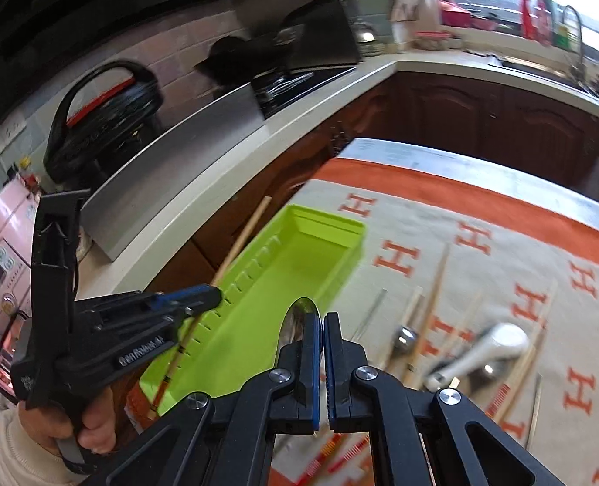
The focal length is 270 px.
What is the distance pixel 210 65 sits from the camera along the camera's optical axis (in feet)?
1.784

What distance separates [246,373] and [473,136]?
0.929 meters

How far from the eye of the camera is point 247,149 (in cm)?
40.7

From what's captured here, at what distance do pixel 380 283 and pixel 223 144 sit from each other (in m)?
0.328

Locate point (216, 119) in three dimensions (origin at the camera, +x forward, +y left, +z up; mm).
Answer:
(386, 136, 199)

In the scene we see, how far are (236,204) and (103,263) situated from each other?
0.238m

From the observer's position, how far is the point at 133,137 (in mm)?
410

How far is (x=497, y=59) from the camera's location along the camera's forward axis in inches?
25.01

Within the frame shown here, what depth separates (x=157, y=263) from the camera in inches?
12.50

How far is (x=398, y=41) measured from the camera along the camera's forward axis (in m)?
0.778

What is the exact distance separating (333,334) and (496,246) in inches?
11.46

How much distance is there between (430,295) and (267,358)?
18.9 cm

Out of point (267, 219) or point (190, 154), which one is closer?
point (190, 154)

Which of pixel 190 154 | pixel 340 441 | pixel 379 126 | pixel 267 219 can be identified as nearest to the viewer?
pixel 340 441

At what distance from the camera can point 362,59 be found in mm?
708

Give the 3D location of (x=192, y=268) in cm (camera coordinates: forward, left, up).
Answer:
(39.3, 16.8, -3.9)

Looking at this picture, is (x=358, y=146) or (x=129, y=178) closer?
(x=129, y=178)

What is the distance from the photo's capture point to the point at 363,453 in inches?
6.86

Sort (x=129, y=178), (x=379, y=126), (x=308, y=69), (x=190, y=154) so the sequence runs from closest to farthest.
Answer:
(x=129, y=178) < (x=190, y=154) < (x=379, y=126) < (x=308, y=69)

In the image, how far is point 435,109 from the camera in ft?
2.424

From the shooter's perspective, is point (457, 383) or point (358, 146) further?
point (358, 146)

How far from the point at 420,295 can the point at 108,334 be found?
28.2 cm

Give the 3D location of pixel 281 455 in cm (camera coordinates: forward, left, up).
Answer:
(19.0, 2.1, -19.6)
